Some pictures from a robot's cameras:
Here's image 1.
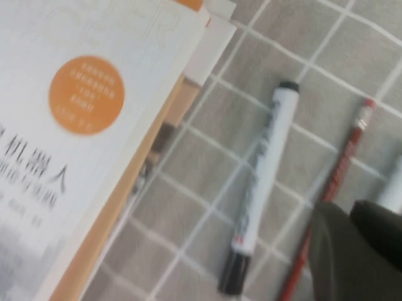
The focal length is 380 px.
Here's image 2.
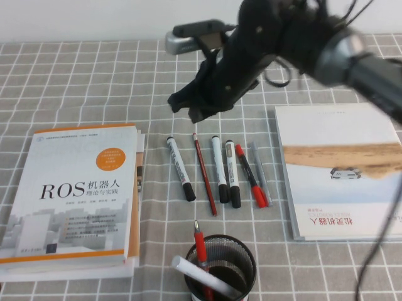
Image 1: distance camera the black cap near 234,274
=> The camera is 0.251 m from the black cap near 234,274.
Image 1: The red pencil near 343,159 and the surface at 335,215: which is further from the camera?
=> The red pencil near 343,159, by depth.
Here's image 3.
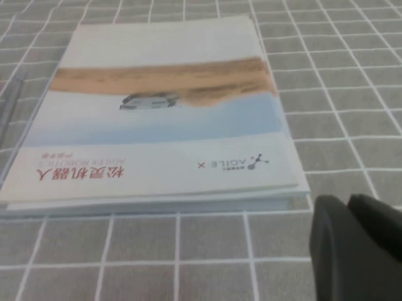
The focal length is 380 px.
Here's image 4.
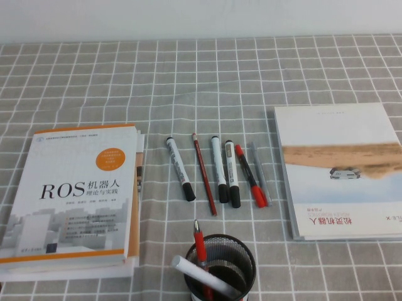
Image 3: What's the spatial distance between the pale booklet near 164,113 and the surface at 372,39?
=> I'd say 0.281 m.
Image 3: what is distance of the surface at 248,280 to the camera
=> About 0.232 m.
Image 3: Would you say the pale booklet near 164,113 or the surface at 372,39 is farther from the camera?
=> The more distant is the surface at 372,39.
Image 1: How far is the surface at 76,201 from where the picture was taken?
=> It's roughly 0.236 m from the lens.
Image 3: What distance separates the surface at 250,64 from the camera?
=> It's 0.380 m away.
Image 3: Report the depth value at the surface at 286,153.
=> Maybe 0.281 m.
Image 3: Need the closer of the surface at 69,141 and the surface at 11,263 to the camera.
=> The surface at 11,263.
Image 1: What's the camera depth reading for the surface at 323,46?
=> Somewhere near 0.247 m.
